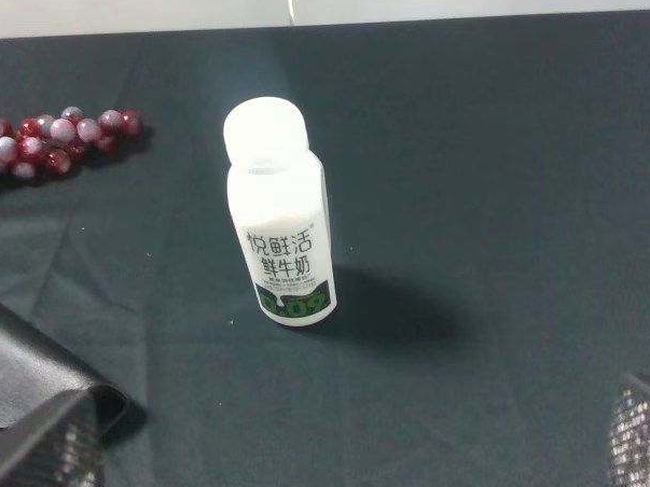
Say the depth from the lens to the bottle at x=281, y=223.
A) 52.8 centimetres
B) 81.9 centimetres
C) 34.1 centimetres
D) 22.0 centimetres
C)

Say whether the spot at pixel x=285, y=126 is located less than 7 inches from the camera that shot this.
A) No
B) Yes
A)

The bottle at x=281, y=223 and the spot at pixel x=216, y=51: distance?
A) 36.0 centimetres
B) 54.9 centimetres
A)

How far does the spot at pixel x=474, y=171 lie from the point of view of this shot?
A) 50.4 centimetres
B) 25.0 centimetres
A)

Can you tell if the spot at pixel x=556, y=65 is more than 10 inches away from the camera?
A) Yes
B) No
A)

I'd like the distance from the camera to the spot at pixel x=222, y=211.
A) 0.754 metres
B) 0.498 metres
B)

